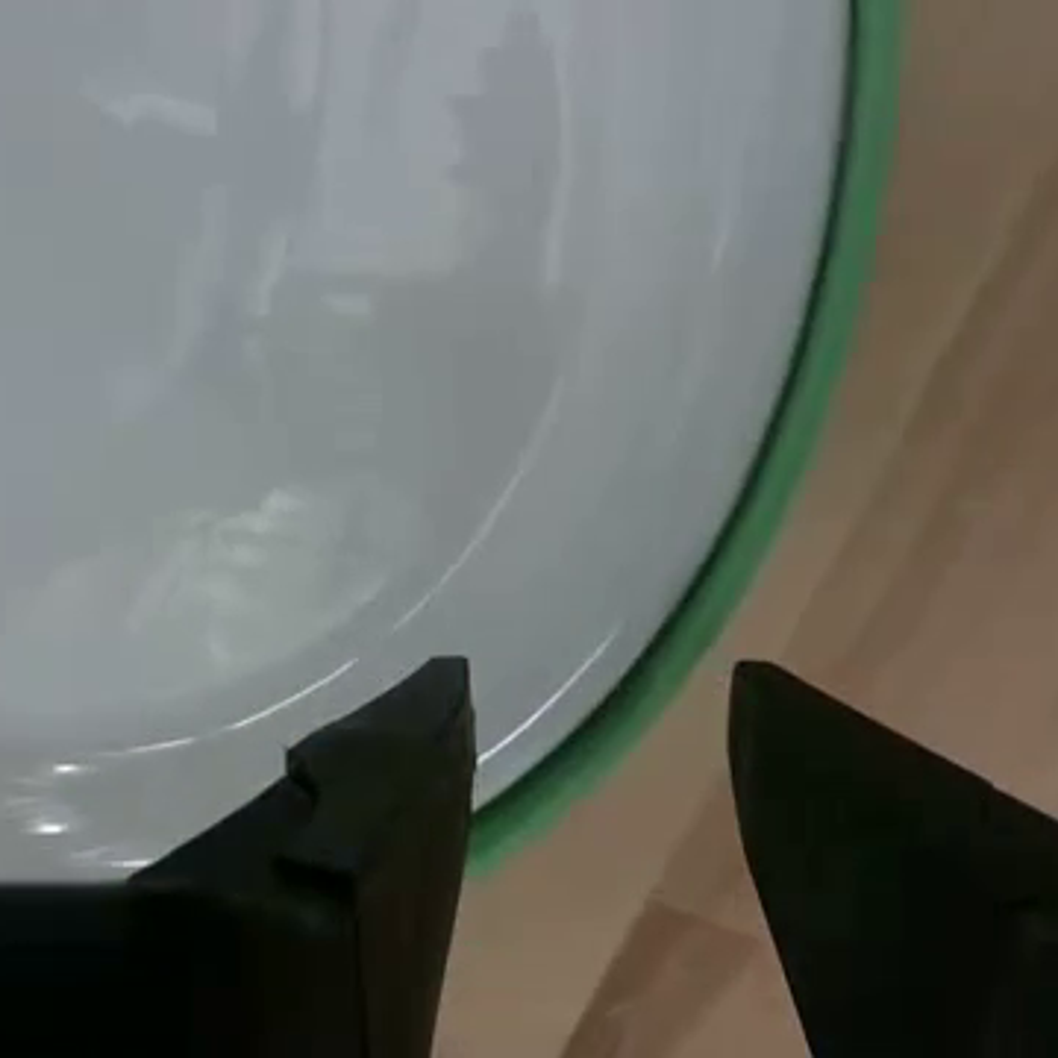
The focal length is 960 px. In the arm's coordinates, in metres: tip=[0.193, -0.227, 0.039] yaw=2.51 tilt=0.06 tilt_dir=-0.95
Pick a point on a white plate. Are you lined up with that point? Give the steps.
White plate: pixel (166, 354)
Spot straight below the gripper: (565, 579)
Error right in the image ≈ -0.055 m
Error up in the image ≈ 0.036 m
Image right, in the arm's axes = (cos(yaw), sin(yaw)) = (cos(2.51), sin(2.51)) = (-0.807, 0.590)
Image up, in the arm's axes = (-sin(yaw), cos(yaw)) = (-0.590, -0.807)
Move = error right × image right + error up × image up = -0.055 × (-0.807, 0.590) + 0.036 × (-0.590, -0.807) = (0.023, -0.062) m
New position = tip + move = (0.193, -0.227) + (0.023, -0.062) = (0.216, -0.289) m
Length of the move = √(0.023² + (-0.062)²) = 0.066 m
Lined up (within 0.02 m)? 0.066 ≥ 0.02, so no
